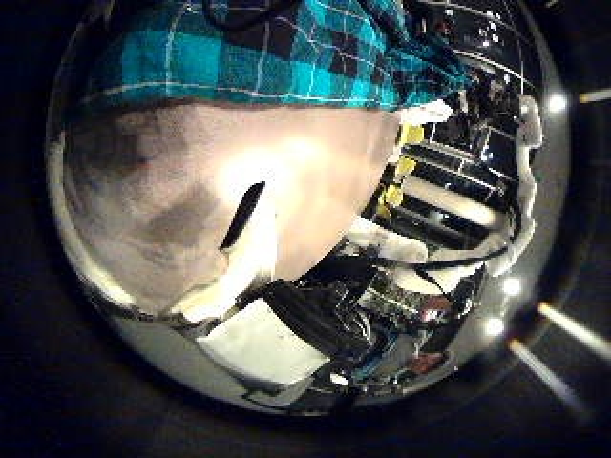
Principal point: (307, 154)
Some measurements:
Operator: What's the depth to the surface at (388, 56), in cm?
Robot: 17.9 centimetres.
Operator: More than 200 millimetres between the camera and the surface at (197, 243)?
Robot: No.
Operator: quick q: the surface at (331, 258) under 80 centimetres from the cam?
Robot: Yes.
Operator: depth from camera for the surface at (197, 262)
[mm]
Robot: 81 millimetres.
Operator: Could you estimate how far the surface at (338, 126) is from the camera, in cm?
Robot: 17.0 centimetres.
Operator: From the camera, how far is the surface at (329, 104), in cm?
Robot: 14.4 centimetres.
